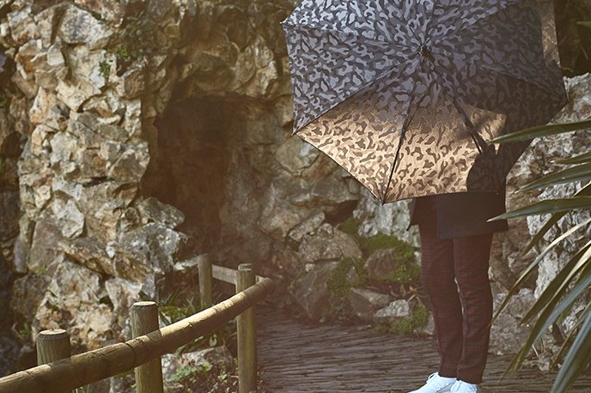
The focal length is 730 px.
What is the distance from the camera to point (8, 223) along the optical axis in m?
9.32

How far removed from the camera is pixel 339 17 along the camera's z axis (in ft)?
12.8

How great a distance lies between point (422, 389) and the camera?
453cm

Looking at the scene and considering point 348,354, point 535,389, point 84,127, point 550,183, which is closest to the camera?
point 550,183

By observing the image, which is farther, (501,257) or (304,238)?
(304,238)

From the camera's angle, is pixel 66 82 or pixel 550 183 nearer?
pixel 550 183

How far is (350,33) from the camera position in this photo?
379 centimetres

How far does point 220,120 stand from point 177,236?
225 centimetres

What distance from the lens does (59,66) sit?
785cm

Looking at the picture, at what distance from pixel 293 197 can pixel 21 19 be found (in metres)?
3.73

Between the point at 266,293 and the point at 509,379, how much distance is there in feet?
5.76

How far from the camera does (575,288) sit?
2211mm

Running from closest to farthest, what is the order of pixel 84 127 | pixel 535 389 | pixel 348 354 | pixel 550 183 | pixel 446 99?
pixel 550 183
pixel 446 99
pixel 535 389
pixel 348 354
pixel 84 127

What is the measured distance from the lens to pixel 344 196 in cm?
836

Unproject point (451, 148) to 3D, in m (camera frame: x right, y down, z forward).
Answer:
(0.77, -0.24, 3.66)

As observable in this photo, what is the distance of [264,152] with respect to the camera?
8833 millimetres

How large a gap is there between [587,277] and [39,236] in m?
7.41

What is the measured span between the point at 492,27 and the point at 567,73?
3.84 meters

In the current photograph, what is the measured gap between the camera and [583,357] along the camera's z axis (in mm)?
2008

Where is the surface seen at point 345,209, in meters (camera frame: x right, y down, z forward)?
(0.58, 0.15, 8.47)

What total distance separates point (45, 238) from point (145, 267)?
1.78 m

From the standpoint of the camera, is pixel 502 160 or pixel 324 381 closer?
pixel 502 160

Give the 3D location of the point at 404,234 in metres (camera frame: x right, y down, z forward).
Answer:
(1.16, 0.41, 7.93)
